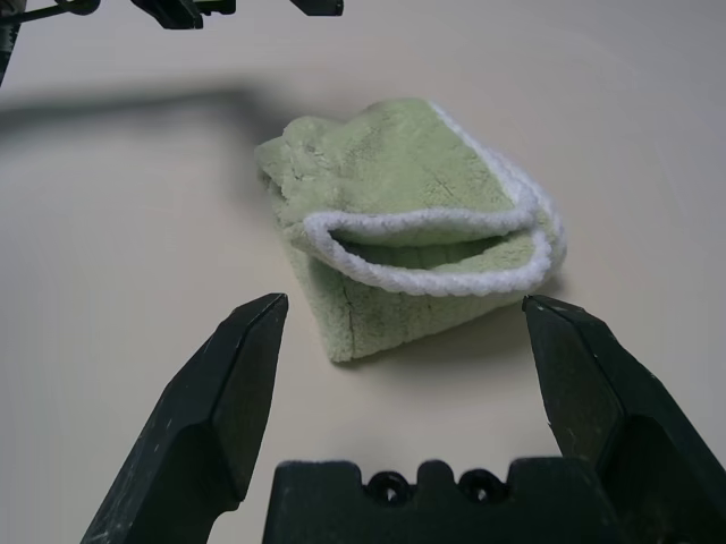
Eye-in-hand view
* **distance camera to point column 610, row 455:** 8.0 cm
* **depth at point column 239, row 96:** 38.8 cm
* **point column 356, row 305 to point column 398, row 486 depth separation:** 15.0 cm
